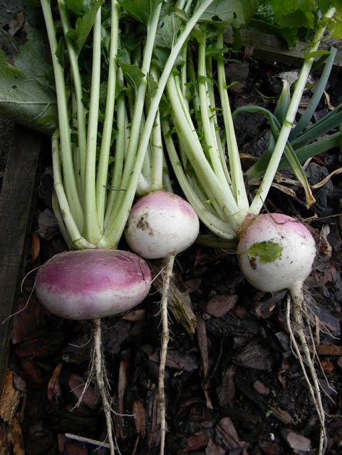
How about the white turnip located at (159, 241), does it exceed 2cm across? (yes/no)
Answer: yes
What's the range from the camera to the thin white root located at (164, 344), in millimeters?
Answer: 413
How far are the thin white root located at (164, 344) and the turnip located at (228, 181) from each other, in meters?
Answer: 0.173
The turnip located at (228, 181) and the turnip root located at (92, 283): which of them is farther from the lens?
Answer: turnip
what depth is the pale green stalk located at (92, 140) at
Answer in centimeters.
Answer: 43.8
